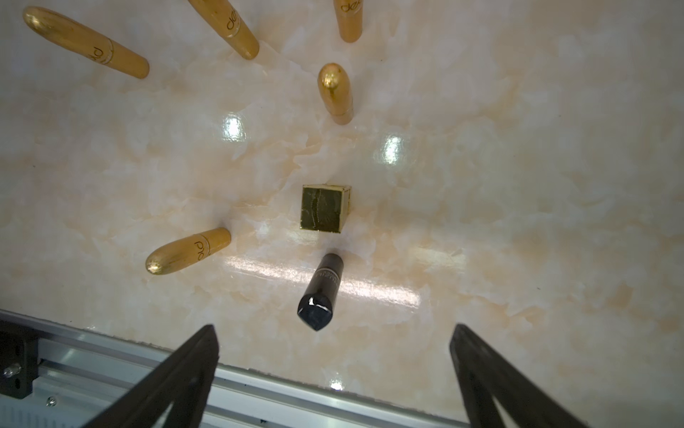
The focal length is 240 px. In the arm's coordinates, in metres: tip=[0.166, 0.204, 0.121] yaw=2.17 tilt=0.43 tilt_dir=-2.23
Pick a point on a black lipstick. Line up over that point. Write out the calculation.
Black lipstick: pixel (322, 289)
Where the gripper would land: (353, 261)
Gap right in the picture ≈ -0.014 m
Gap up in the picture ≈ 0.000 m
Picture right, in the arm's axes = (cos(yaw), sin(yaw)) = (cos(2.17), sin(2.17)) = (-0.564, 0.826)
Picture up, in the arm's axes = (-sin(yaw), cos(yaw)) = (-0.826, -0.564)
Move = gap right × picture right + gap up × picture up = -0.014 × (-0.564, 0.826) + 0.000 × (-0.826, -0.564) = (0.008, -0.012) m
New position = tip + move = (0.166, 0.204) + (0.008, -0.012) = (0.174, 0.192) m
Length of the move = √(0.008² + (-0.012)²) = 0.014 m
Lined up before the move (within 0.02 m)? 0.014 < 0.02, so yes
